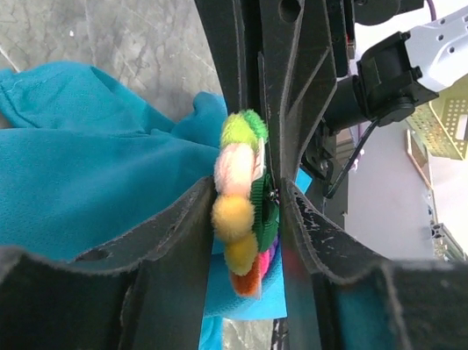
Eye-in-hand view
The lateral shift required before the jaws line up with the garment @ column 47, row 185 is 8.7 cm to the left.
